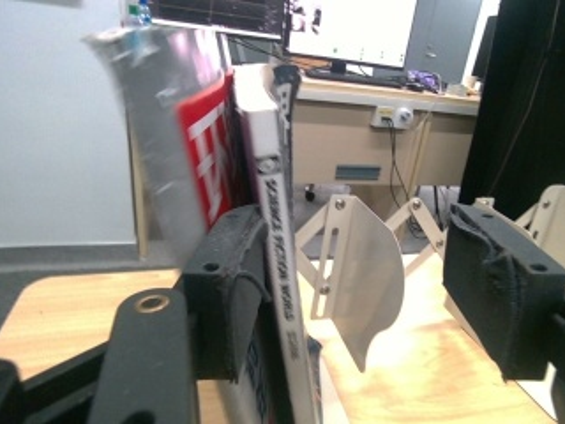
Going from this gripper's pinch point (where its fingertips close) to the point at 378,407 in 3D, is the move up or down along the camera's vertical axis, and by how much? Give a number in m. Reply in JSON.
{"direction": "down", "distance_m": 0.158}

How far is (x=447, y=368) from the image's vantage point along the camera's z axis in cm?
36.3

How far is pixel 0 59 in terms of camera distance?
1.231 metres

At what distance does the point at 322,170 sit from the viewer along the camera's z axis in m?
1.666

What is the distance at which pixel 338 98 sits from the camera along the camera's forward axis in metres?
1.518

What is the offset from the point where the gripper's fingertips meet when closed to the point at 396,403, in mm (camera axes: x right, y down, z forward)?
(79, 158, 209)

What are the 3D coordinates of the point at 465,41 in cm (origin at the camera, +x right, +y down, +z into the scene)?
(160.6, -149.9, 322.4)

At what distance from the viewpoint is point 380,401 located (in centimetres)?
32.3

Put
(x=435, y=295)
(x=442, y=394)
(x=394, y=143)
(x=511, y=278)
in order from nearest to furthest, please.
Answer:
(x=511, y=278), (x=442, y=394), (x=435, y=295), (x=394, y=143)

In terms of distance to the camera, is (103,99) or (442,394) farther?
(103,99)

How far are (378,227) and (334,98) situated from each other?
4.305ft

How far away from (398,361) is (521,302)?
0.334 meters

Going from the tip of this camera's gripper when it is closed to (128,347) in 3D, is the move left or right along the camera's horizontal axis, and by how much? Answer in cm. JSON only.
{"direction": "left", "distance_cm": 4.2}

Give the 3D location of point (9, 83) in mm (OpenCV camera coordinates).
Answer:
(-845, -399, 1262)

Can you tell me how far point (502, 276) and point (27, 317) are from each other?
437 mm

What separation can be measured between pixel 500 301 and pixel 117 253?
168.5 cm

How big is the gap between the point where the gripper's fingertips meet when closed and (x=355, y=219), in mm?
223

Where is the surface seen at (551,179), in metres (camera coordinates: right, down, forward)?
(1.060, -0.129, 1.416)

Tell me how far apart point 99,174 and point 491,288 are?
154.1 cm

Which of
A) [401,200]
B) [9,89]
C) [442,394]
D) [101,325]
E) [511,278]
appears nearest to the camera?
[511,278]

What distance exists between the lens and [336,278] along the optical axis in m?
0.365

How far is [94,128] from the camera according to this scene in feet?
4.482

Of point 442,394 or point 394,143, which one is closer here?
point 442,394

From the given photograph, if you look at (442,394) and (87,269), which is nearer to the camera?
(442,394)

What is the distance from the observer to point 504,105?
1370 mm

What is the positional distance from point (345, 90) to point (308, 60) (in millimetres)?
411

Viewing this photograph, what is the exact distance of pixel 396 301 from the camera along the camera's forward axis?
272 millimetres
